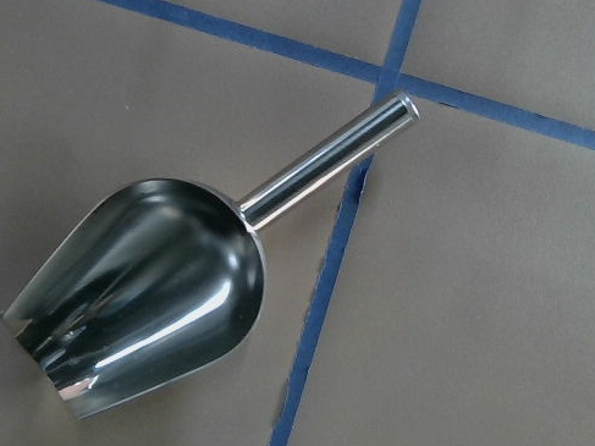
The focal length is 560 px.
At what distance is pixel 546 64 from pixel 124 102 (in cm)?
23.5

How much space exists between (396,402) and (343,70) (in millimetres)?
189

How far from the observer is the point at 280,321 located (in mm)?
316

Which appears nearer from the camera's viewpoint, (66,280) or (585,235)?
(66,280)

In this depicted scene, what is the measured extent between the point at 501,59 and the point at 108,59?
21.7 cm

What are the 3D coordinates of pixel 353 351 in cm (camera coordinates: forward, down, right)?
(31.9, 7.2, 3.2)

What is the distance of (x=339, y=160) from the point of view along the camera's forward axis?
26.5 cm

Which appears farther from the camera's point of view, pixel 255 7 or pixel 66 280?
pixel 255 7

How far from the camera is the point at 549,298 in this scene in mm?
324

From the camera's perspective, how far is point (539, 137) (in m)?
0.320

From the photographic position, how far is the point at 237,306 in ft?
0.926

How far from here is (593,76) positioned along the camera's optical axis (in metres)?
0.320

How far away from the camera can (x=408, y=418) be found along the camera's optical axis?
32.2cm

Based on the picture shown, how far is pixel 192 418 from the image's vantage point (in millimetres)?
316

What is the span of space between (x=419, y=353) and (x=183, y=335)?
133mm

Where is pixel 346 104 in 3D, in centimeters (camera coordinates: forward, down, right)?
(31.3, -6.6, 2.7)

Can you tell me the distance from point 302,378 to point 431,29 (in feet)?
0.679

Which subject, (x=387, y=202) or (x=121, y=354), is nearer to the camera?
(x=121, y=354)

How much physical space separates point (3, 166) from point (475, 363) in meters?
0.285

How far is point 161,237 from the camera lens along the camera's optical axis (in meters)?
0.279

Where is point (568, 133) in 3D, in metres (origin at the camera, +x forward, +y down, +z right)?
(0.321, -0.050, 0.152)
